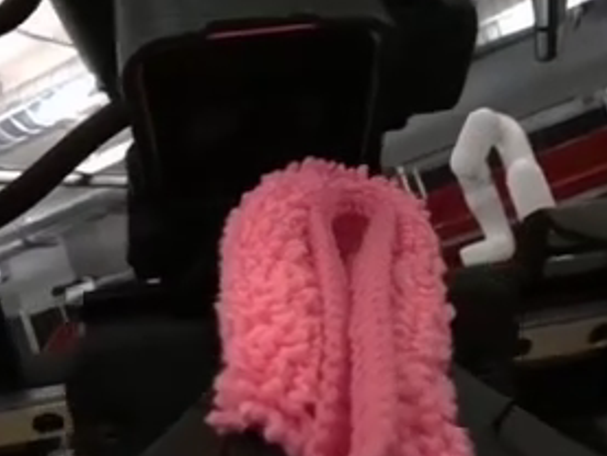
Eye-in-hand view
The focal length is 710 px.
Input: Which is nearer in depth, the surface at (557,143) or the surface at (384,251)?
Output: The surface at (384,251)
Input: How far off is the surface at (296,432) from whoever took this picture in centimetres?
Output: 6.8 centimetres
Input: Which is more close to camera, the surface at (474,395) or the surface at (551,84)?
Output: The surface at (474,395)
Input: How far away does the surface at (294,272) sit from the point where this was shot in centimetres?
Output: 8.5 centimetres
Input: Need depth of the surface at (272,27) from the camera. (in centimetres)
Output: 11.9 centimetres
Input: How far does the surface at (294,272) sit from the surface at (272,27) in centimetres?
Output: 5.1 centimetres
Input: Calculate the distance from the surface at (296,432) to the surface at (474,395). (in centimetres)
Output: 2.1 centimetres
